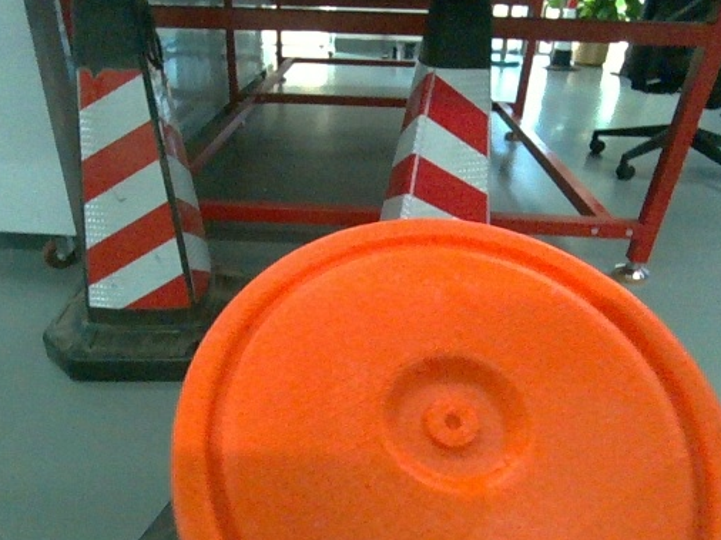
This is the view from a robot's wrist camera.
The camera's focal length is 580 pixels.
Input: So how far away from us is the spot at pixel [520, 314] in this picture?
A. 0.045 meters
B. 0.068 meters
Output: B
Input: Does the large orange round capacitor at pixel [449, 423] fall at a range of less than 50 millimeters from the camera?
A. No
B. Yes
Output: A
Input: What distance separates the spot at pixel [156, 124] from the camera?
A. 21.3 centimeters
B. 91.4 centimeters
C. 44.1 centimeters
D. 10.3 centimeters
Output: B
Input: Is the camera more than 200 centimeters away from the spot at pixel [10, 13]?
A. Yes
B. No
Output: B
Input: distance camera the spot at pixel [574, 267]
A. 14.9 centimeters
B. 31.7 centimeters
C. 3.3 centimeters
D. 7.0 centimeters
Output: D
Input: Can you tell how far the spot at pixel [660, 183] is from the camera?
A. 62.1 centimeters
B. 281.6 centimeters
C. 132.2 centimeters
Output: C
